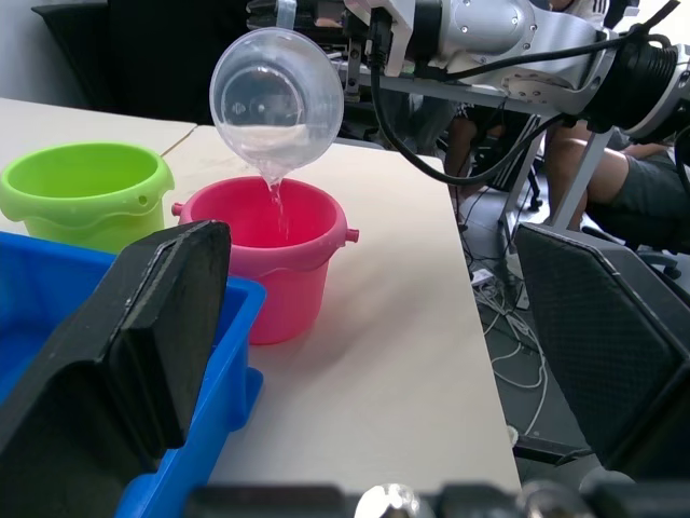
(1) Estimate the distance from the camera to the point at column 515, row 75. I need it in mm.
Solution: Approx. 318 millimeters
(2) From the camera's point of view, is the point at column 4, row 274 or the point at column 128, row 288 farther away?
Solution: The point at column 4, row 274
(3) The point at column 589, row 405 is how far from the camera in mm?
Solution: Approx. 72 millimeters
